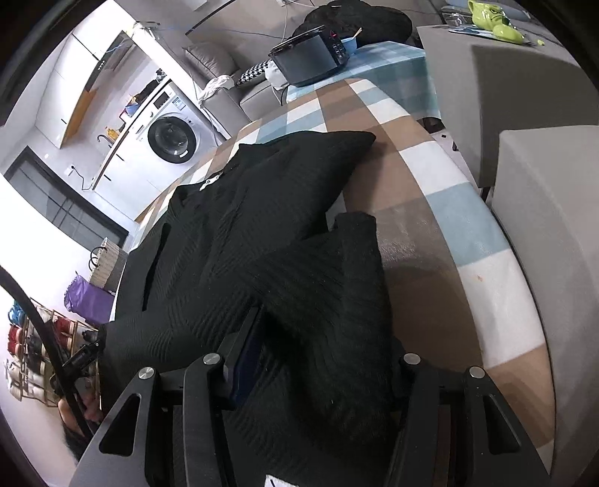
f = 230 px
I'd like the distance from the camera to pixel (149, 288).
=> Approx. 29.4 centimetres.
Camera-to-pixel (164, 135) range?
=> Approx. 170.5 centimetres.
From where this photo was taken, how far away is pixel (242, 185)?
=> Approx. 26.8 centimetres.
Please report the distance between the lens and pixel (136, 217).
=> Approx. 266.1 centimetres.
